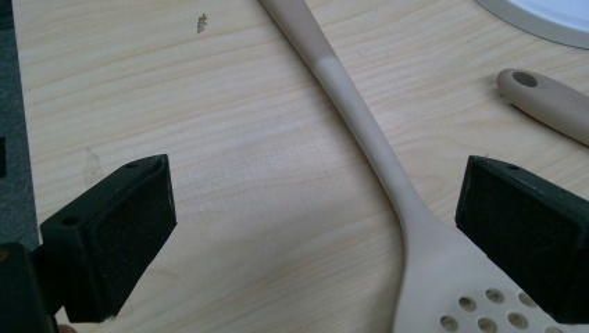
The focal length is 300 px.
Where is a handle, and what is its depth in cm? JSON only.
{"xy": [542, 97], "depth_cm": 16.2}
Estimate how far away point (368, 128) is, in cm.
15.2
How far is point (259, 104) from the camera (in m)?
0.17
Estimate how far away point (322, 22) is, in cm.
19.4
